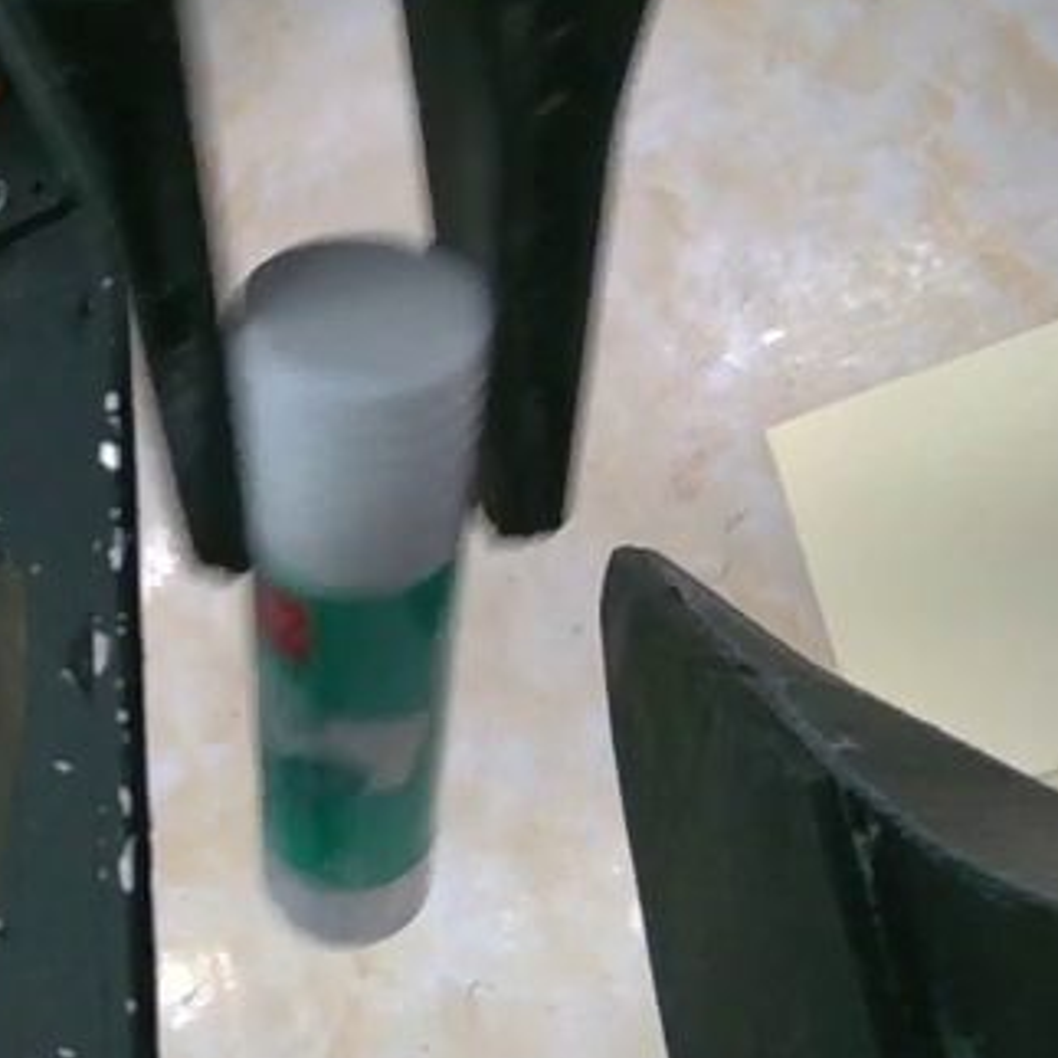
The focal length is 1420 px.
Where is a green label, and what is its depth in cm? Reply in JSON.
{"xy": [345, 646], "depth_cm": 11.9}
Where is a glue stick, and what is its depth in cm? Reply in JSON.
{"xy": [355, 352], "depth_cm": 10.2}
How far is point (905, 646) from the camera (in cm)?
30.3
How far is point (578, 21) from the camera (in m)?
0.10
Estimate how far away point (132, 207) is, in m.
0.10
